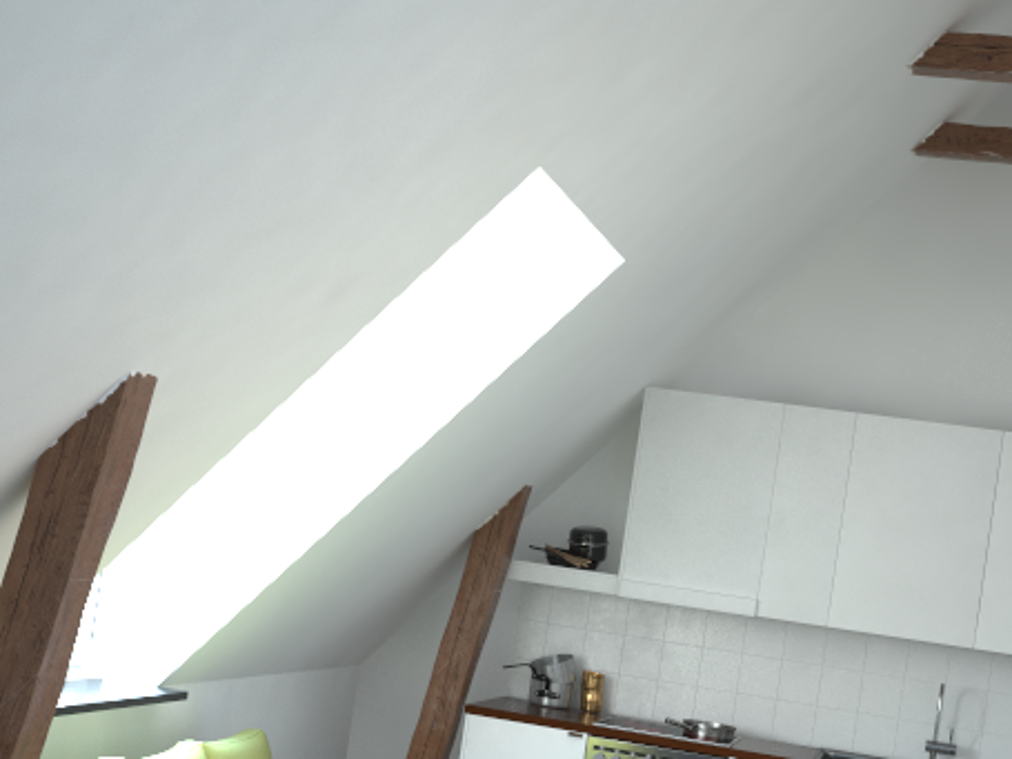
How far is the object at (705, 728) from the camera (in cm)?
845.4
